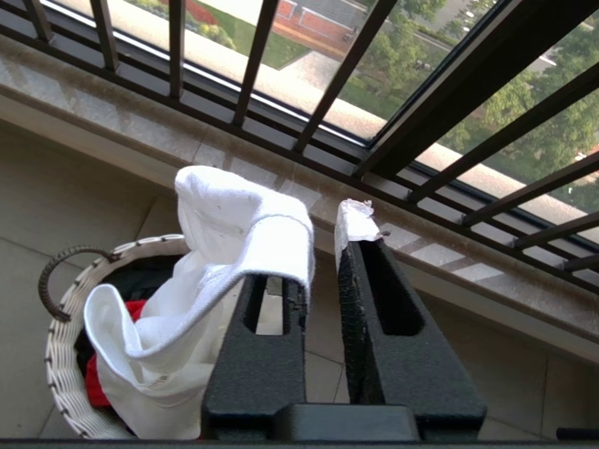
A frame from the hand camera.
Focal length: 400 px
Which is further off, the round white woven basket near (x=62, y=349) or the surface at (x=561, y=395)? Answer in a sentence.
When the round white woven basket near (x=62, y=349) and the surface at (x=561, y=395) are compared by camera distance, the farther is the surface at (x=561, y=395).
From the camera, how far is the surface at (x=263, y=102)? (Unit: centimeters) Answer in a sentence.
The scene depth at the surface at (x=263, y=102) is 83.8 centimetres.
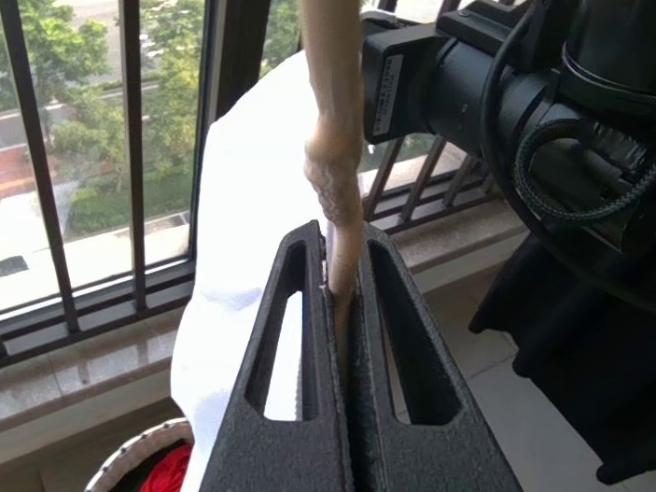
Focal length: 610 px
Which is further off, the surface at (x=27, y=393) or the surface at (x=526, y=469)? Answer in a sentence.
When the surface at (x=27, y=393) and the surface at (x=526, y=469) are compared by camera distance, the farther is the surface at (x=526, y=469).
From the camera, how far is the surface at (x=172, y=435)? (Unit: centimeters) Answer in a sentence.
The scene depth at the surface at (x=172, y=435) is 99.1 centimetres.
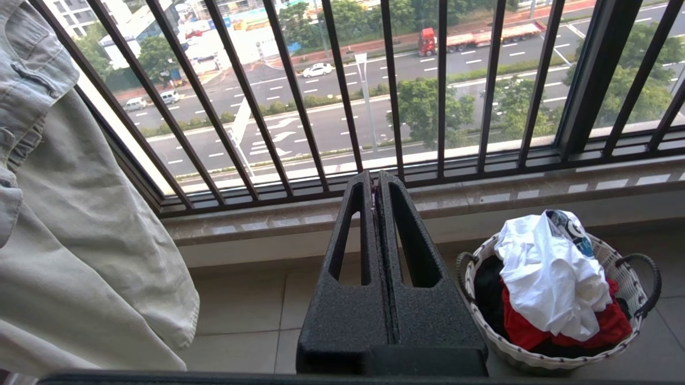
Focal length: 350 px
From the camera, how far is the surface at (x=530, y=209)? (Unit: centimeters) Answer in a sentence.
The scene depth at the surface at (x=530, y=209) is 123.1 centimetres.
